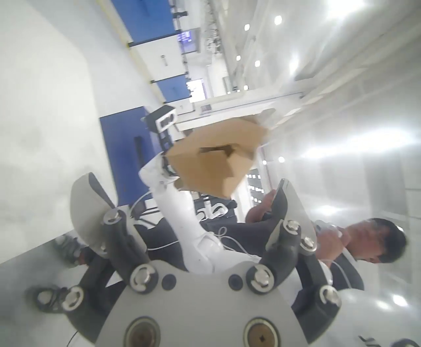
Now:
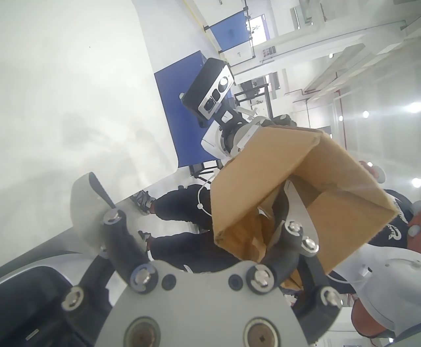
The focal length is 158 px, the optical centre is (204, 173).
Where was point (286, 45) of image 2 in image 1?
[219, 105]
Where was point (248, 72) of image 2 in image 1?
[189, 122]
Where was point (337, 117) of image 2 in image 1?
[261, 162]
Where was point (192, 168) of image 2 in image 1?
[133, 208]
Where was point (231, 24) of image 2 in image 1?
[174, 82]
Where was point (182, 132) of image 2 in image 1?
[123, 172]
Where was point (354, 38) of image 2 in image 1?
[268, 103]
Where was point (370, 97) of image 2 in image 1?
[282, 146]
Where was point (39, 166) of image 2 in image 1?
out of view
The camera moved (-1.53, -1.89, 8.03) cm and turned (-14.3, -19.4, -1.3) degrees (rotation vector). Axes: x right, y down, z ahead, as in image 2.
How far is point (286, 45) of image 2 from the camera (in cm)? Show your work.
Same point in image 1: (219, 105)
Lens distortion: too large to triangulate
Depth by eye ≈ 464.7 cm
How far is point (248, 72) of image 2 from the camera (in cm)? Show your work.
Same point in image 1: (189, 122)
Lens distortion: small
Without the rotation = (189, 122) rotated by (14.3, 19.4, 1.3) degrees = (247, 71)
Shift in x = 247 - 248 = -1 px, too small to triangulate
Depth by eye ≈ 547.7 cm
